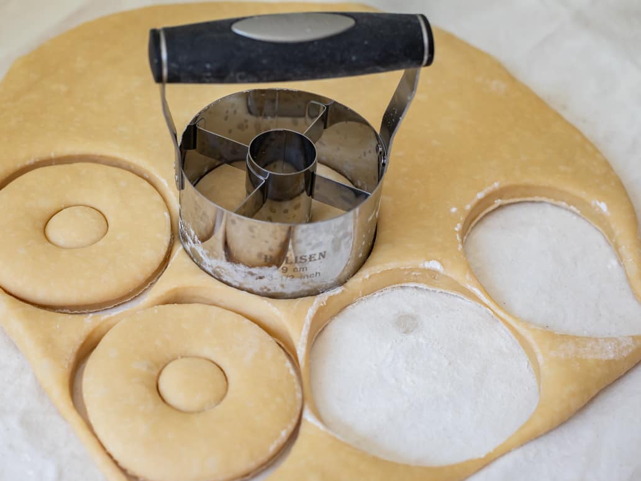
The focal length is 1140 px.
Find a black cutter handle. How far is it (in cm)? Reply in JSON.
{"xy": [287, 48], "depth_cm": 44.7}
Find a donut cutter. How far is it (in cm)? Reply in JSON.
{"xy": [286, 142], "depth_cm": 50.9}
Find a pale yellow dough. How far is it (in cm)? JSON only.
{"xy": [177, 429], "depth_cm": 43.9}
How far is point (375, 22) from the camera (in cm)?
46.0
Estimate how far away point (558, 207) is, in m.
0.555
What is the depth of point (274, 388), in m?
0.455
